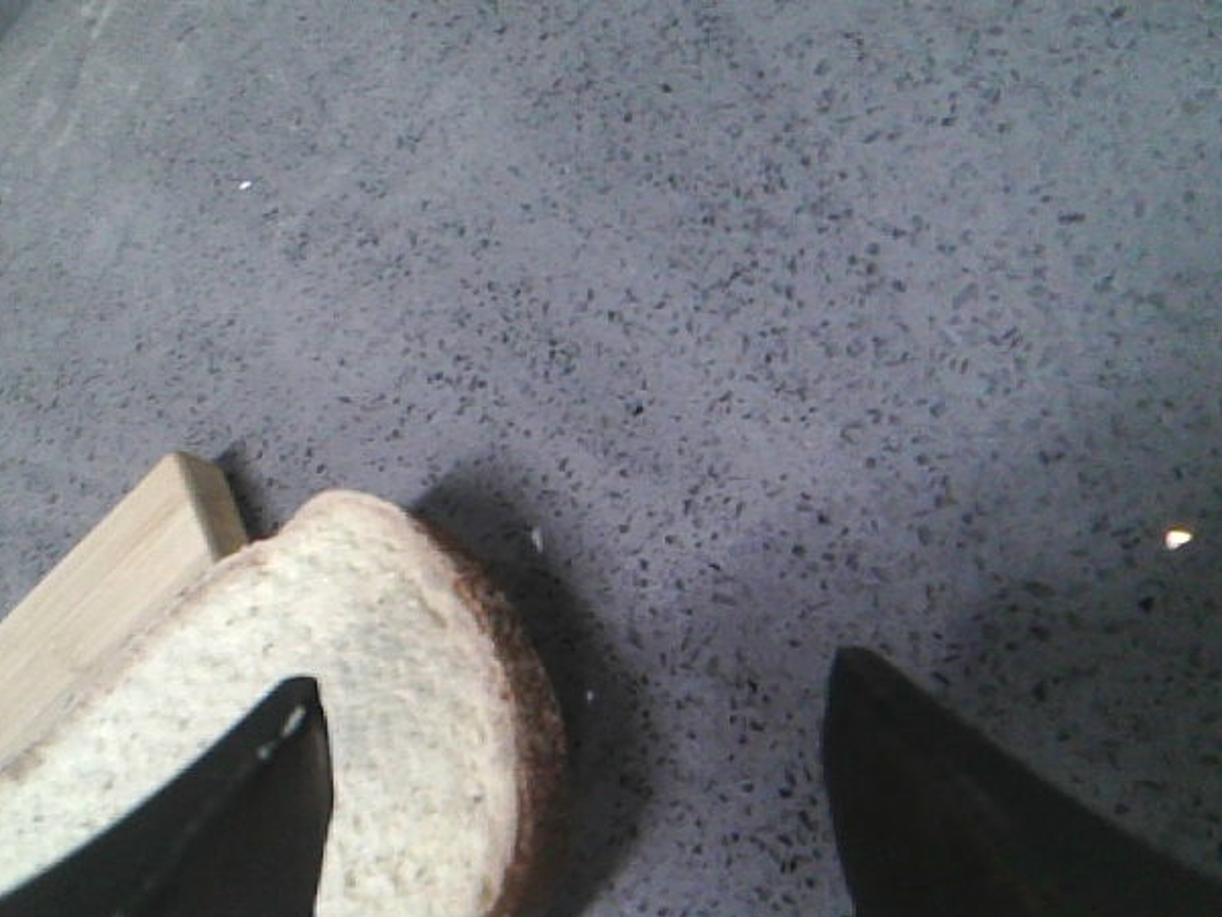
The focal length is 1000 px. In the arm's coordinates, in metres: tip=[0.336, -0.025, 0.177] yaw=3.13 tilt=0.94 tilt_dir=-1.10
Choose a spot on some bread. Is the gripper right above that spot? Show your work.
Bread: pixel (360, 600)
Spot straight below the gripper: (817, 797)
Offset right in the image ~ -0.074 m
Offset up in the image ~ 0.039 m
Image right, in the arm's axes = (cos(yaw), sin(yaw)) = (cos(3.13), sin(3.13)) = (-1.000, 0.012)
Image up, in the arm's axes = (-sin(yaw), cos(yaw)) = (-0.012, -1.000)
Move = offset right * image right + offset up * image up = -0.074 * (-1.000, 0.012) + 0.039 * (-0.012, -1.000) = (0.074, -0.040) m
New position = tip + move = (0.336, -0.025) + (0.074, -0.040) = (0.410, -0.065) m
Distance to move = sqrt(0.074**2 + (-0.040)**2) = 0.084 m
Lined up (within 0.02 m)? 0.084 >= 0.02, so no
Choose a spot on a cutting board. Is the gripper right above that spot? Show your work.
Cutting board: pixel (175, 523)
Spot straight below the gripper: (817, 797)
Offset right in the image ~ -0.153 m
Offset up in the image ~ 0.077 m
Image right, in the arm's axes = (cos(yaw), sin(yaw)) = (cos(3.13), sin(3.13)) = (-1.000, 0.012)
Image up, in the arm's axes = (-sin(yaw), cos(yaw)) = (-0.012, -1.000)
Move = offset right * image right + offset up * image up = -0.153 * (-1.000, 0.012) + 0.077 * (-0.012, -1.000) = (0.152, -0.079) m
New position = tip + move = (0.336, -0.025) + (0.152, -0.079) = (0.488, -0.104) m
Distance to move = sqrt(0.152**2 + (-0.079)**2) = 0.171 m
Lined up (within 0.02 m)? 0.171 >= 0.02, so no
